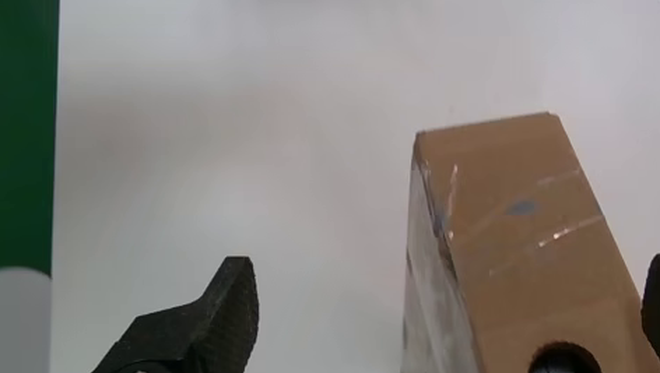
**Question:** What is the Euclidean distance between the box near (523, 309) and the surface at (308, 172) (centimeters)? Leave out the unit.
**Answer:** 35.7

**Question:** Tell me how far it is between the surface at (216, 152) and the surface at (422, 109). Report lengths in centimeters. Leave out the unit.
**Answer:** 17.9

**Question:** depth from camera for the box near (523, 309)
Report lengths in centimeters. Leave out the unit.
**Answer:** 16.1

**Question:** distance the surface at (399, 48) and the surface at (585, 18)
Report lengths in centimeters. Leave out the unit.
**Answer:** 18.4

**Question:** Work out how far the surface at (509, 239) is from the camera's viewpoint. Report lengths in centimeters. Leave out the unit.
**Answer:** 17.4

